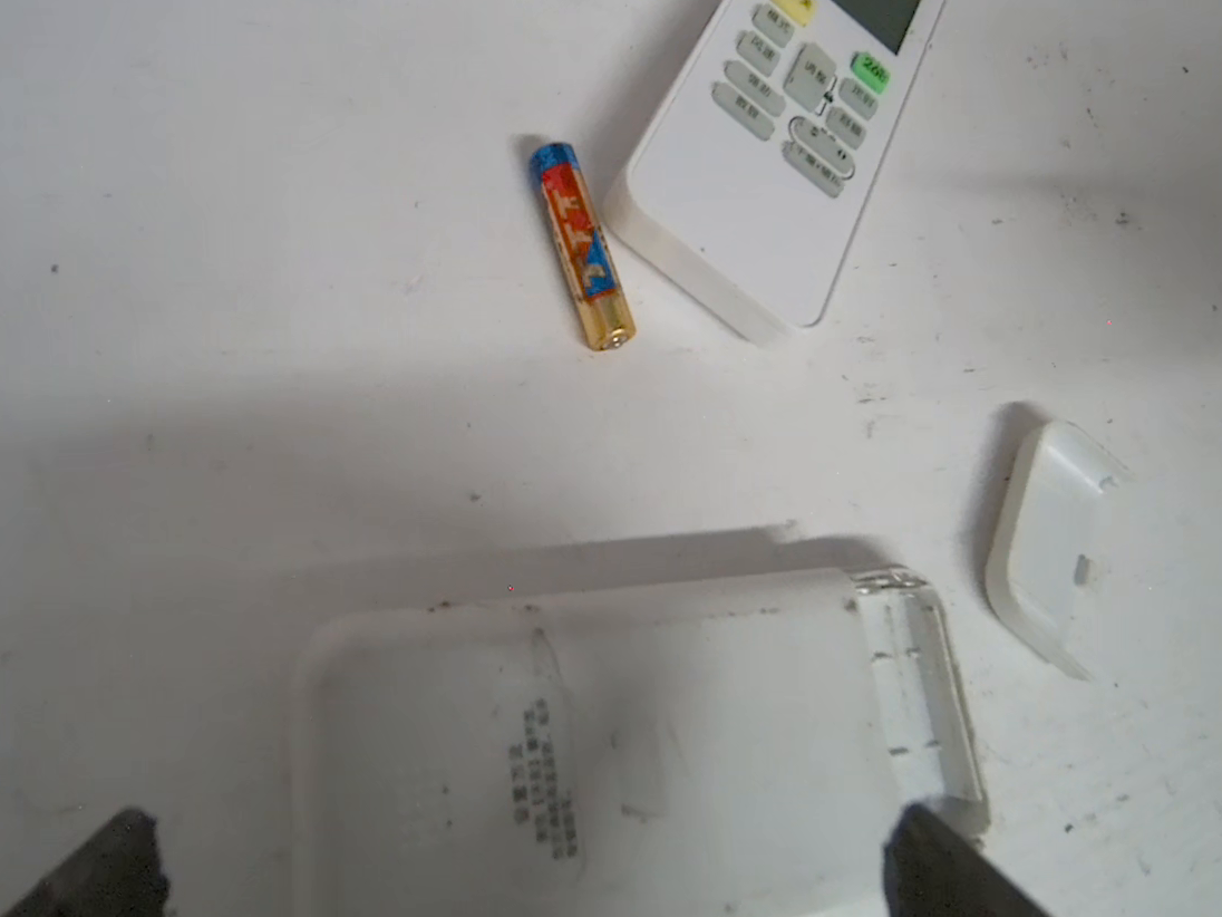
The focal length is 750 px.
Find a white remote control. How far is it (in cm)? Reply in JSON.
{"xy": [742, 192], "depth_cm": 16.6}
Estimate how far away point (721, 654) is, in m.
0.133
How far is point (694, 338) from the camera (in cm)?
17.0
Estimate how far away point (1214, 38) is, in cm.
28.6
